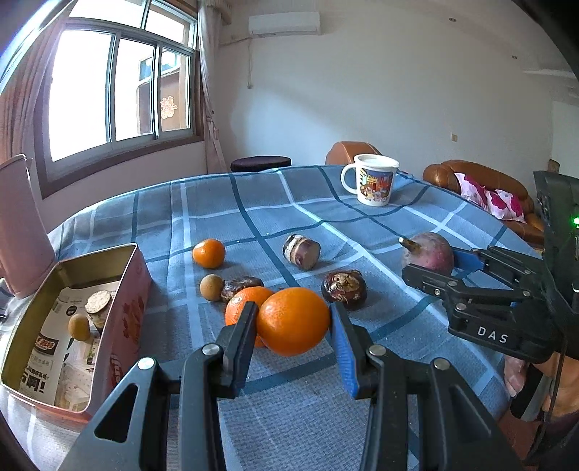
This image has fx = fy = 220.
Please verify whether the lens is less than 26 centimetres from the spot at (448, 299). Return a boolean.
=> True
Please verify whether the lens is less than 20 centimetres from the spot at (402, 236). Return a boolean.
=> False
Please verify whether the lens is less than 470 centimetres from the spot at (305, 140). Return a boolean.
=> True
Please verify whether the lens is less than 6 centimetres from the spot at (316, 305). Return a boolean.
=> False
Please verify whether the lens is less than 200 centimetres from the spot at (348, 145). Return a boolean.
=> True
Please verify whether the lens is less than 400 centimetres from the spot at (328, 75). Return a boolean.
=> True
